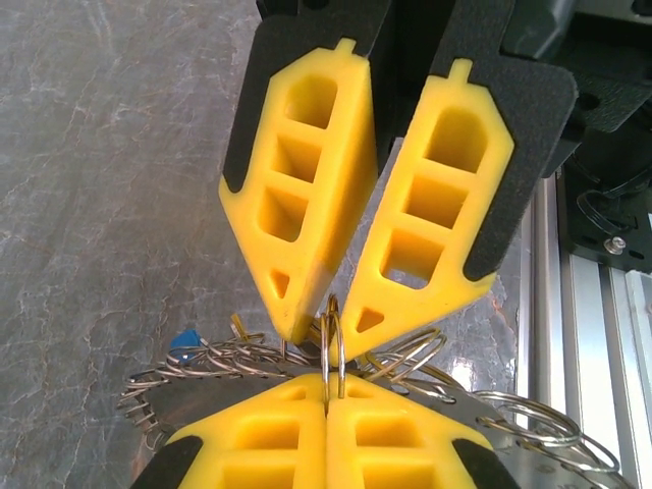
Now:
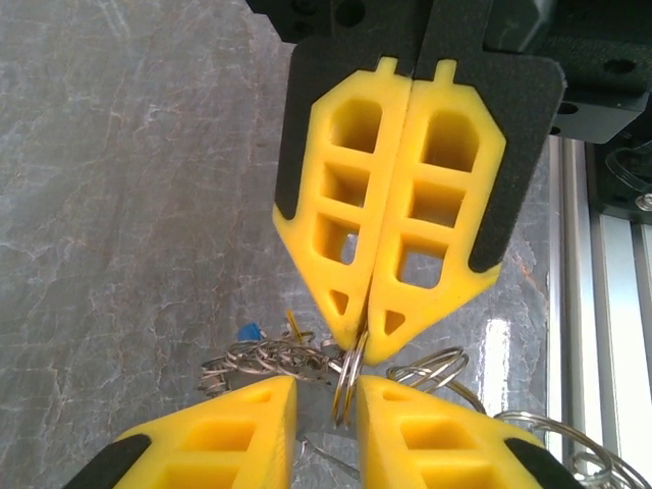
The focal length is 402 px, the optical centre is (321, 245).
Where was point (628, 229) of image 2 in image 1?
[596, 271]
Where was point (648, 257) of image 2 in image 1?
[616, 301]
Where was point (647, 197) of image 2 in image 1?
[615, 240]
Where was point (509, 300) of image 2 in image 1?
[478, 334]
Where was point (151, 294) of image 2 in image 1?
[91, 300]
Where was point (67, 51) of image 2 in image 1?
[38, 41]
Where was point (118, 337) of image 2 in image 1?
[45, 346]
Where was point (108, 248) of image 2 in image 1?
[50, 246]
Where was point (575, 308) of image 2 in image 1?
[544, 347]
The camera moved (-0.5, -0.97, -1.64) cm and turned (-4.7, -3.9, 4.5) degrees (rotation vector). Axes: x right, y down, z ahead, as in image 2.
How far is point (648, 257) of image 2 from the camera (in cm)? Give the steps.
Same point in image 1: (616, 301)
Lens distortion: small
With the camera's turn undone = (616, 301) rotated by (4.7, 3.9, -4.5) degrees = (661, 244)
Disparity in x = 661 - 648 = 13 px
Pixels from centre = 661 - 321 = 340 px
Depth = (focal length * move right - pixels from centre * move ahead) / disparity = (402 * (-0.5) - 340 * (-1.64)) / 13 = (-201 - (-557.6)) / 13 = 356.6 / 13 = 27.4 cm
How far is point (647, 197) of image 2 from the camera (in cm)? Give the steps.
Same point in image 1: (615, 240)
Lens distortion: small
With the camera's turn undone = (615, 240) rotated by (4.7, 3.9, -4.5) degrees = (659, 180)
Disparity in y = 180 - 197 = -17 px
Pixels from centre = 180 - 245 = -65 px
Depth = (focal length * move down - pixels from centre * move ahead) / disparity = (402 * (-0.97) - (-65) * (-1.64)) / (-17) = (-389.94 - 106.6) / (-17) = -496.54 / (-17) = 29.2 cm
